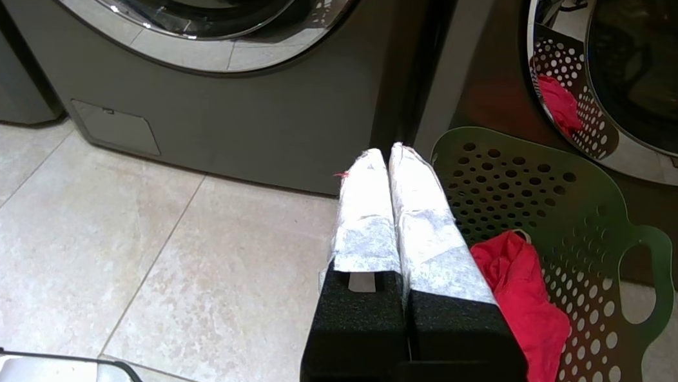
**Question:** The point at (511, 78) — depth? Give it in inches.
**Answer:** 22.0

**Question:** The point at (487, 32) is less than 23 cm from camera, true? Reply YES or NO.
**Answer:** NO

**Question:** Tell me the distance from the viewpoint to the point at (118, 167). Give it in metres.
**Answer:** 0.945

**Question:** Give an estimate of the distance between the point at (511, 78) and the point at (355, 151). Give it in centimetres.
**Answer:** 32.1

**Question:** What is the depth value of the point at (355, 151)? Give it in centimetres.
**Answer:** 79.1

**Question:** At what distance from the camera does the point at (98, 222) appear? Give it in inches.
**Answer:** 33.9

